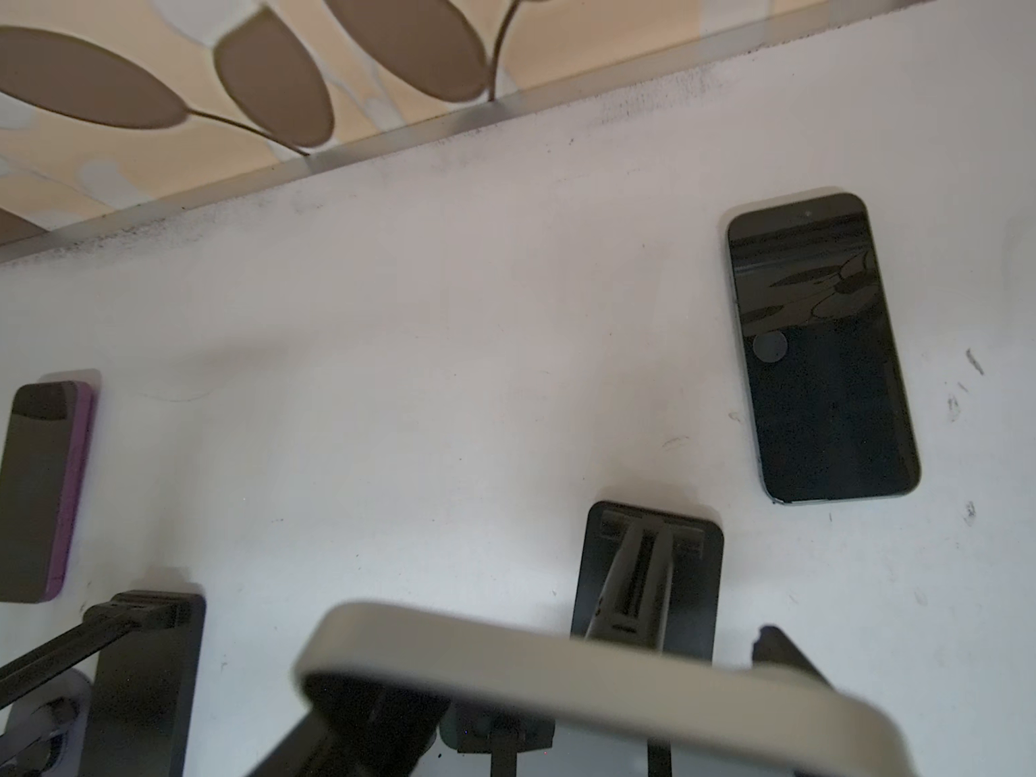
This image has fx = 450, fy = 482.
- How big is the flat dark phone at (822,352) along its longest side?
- Somewhere around 14.9 cm.
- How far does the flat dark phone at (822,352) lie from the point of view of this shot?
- It's 23.3 cm away.
